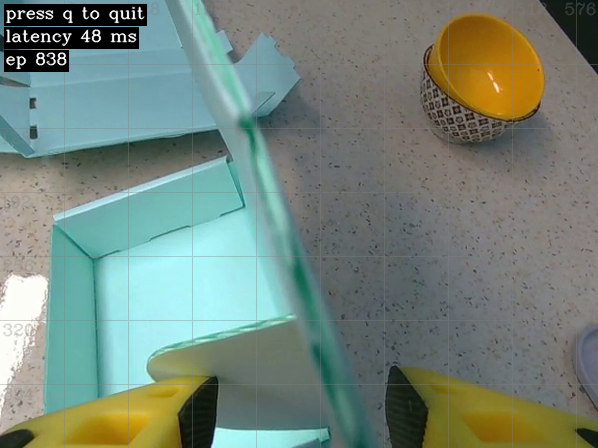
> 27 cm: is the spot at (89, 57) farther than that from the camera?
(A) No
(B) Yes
B
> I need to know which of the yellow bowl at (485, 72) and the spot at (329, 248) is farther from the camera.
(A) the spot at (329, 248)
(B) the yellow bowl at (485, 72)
B
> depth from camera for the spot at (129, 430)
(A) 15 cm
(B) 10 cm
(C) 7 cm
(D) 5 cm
C
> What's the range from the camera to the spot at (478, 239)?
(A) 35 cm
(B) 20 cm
A
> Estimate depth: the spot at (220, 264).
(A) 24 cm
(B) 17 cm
A
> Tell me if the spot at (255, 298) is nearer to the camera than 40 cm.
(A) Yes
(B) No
A
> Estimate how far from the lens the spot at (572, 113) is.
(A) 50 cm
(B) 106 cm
A
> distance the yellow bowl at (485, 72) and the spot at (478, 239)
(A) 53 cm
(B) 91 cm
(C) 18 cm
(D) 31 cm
C
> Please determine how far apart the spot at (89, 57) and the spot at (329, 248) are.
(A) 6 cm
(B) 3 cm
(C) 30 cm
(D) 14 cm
C
